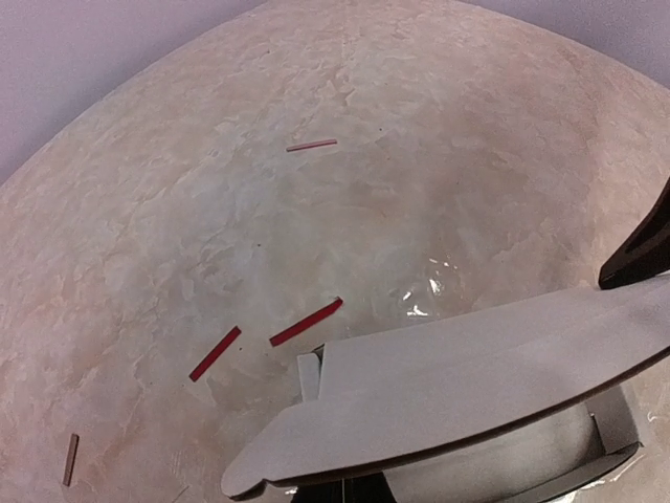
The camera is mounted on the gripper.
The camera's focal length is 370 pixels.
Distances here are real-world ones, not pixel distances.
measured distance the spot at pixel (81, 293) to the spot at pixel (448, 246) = 226 mm
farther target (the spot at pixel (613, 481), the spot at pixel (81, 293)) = the spot at pixel (81, 293)
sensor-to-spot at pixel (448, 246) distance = 197 mm
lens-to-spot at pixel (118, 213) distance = 231 mm
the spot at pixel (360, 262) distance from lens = 196 mm
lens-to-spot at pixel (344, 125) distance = 262 mm
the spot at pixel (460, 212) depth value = 210 mm
